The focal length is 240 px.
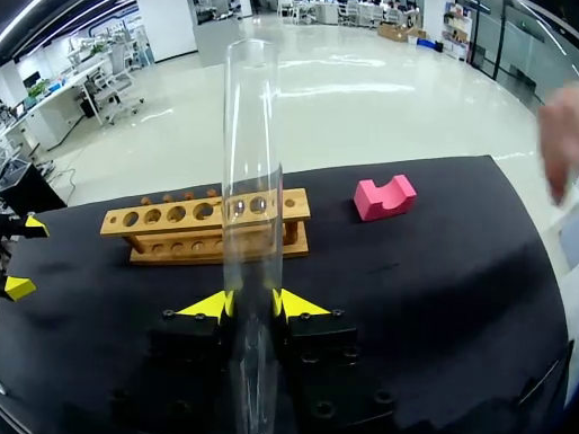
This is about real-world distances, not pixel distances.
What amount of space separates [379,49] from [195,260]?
481.4 cm

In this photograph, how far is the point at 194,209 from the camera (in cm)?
22.8

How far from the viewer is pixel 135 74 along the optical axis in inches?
128.49

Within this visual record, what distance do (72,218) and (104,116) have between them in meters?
3.06

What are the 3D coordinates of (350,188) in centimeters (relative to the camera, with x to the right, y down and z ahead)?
(9.4, -4.2, 35.5)

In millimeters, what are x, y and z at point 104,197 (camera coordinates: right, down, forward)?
(-1406, -134, 1416)

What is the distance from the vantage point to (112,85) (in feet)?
6.54

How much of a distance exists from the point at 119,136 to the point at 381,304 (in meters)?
2.68

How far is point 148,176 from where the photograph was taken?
1542mm

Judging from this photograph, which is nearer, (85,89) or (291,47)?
(85,89)

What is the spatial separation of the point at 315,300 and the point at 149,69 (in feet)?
16.61

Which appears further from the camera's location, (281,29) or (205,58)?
(281,29)

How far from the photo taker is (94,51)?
2.28 m

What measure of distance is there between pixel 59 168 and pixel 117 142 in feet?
2.96

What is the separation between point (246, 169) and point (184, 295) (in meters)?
0.23

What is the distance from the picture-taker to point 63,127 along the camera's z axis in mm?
2076

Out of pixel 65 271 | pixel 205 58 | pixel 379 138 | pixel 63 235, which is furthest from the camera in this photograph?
pixel 205 58

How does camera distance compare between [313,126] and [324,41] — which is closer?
[313,126]

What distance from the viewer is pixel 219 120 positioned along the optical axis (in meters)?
1.97

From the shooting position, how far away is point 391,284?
0.26 meters

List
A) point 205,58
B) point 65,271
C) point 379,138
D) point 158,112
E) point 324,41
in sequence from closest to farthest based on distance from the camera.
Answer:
1. point 65,271
2. point 379,138
3. point 158,112
4. point 205,58
5. point 324,41

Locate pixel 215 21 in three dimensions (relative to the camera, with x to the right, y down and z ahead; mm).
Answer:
(-956, -2789, 2430)

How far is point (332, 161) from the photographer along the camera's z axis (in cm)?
161.0
